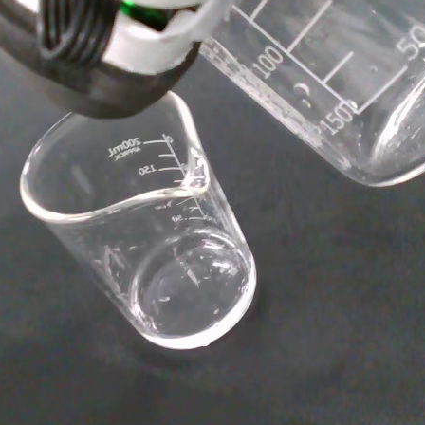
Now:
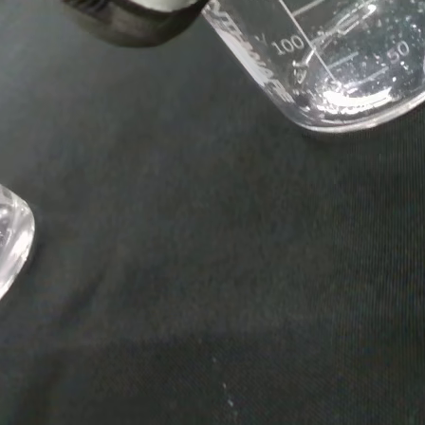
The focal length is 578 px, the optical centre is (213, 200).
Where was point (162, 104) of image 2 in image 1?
[401, 212]
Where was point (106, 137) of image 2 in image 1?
[333, 215]
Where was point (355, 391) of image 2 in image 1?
out of view
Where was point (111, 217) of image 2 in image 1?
[350, 308]
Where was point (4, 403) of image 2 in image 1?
out of view
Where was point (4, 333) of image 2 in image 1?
[233, 375]
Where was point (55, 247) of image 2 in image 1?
[283, 309]
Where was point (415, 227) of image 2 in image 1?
out of view
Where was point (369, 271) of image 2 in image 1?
out of view
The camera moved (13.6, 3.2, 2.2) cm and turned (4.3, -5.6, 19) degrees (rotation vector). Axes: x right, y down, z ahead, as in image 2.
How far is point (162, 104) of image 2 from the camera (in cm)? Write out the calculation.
Match in image 1: (401, 212)
Lens distortion: small
Corrected for the turn = (401, 212) rotated by (-4.3, 5.6, -19) degrees = (465, 182)
Shift in x = 465 - 162 = 303 px
Pixels from centre = 465 - 213 = 252 px
Depth = (focal length * move right - pixels from centre * move ahead) / shift = (578 * 13.6 - 252 * 2.2) / 303 = (7860.8 - 554.4) / 303 = 7306.4 / 303 = 24.1 cm
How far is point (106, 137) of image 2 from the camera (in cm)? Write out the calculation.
Match in image 1: (333, 215)
Lens distortion: small
Corrected for the turn = (333, 215) rotated by (-4.3, 5.6, -19) degrees = (398, 208)
Shift in x = 398 - 106 = 292 px
Pixels from centre = 398 - 213 = 185 px
Depth = (focal length * move right - pixels from centre * move ahead) / shift = (578 * 13.6 - 185 * 2.2) / 292 = (7860.8 - 407) / 292 = 7453.8 / 292 = 25.5 cm
